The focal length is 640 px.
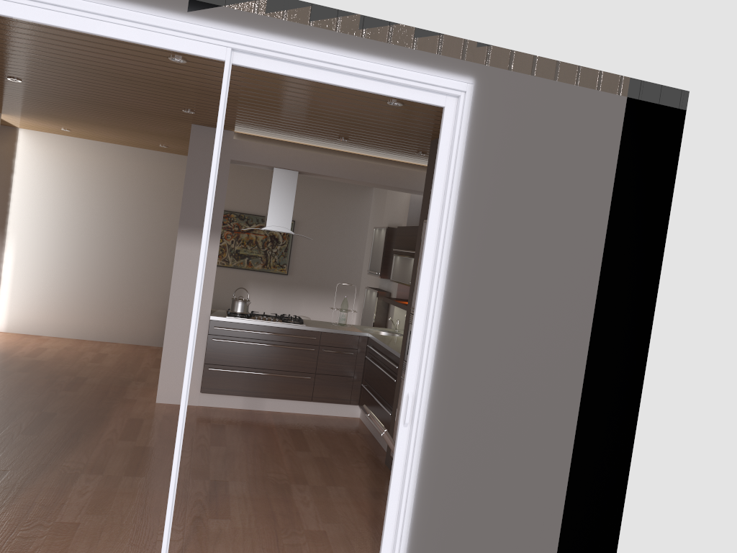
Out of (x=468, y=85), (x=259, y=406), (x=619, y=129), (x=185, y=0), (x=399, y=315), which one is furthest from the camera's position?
(x=399, y=315)

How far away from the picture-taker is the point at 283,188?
6392 mm

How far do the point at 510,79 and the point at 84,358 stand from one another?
6359 mm

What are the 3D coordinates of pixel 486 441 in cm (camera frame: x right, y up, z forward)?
(60, -84, 323)

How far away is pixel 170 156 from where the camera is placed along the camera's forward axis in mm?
8830

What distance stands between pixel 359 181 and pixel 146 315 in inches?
161

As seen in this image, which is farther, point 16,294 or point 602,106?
point 16,294

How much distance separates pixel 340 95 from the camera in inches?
162

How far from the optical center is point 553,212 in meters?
3.23

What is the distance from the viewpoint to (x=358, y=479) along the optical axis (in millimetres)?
4864

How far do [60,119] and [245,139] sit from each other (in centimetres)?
239

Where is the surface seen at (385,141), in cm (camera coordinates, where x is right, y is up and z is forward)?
(15, 117, 556)

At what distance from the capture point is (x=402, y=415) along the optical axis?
3.17 metres

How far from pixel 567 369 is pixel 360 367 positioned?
3.46m

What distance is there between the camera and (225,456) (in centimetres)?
497

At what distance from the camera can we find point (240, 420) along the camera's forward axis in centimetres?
597

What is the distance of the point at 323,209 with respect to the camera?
9.38 m

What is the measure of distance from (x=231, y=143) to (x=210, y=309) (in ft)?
5.34

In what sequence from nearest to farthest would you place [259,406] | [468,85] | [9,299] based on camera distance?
[468,85], [259,406], [9,299]

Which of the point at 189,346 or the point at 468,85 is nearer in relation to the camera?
the point at 189,346

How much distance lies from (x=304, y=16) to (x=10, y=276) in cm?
725

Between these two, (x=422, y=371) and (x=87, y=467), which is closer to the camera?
(x=422, y=371)

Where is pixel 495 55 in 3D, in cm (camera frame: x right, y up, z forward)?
(62, 107, 310)
